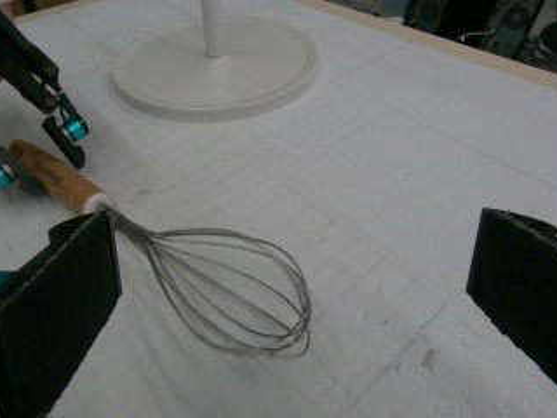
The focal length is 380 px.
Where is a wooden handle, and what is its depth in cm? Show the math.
Pixel: (68, 187)
Edge pixels: (47, 190), (67, 164)
Size in pixels = sqrt((67 - 47)^2 + (190 - 164)^2) = 33 px
Real size: about 2.2 cm
Depth = focal length * real size / size in pixels = 380 * 2.2 / 33 = 25.3 cm
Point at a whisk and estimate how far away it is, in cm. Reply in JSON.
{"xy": [230, 277], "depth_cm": 21.2}
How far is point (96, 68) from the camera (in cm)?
40.1
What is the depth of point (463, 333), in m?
0.183
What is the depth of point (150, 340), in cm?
18.9
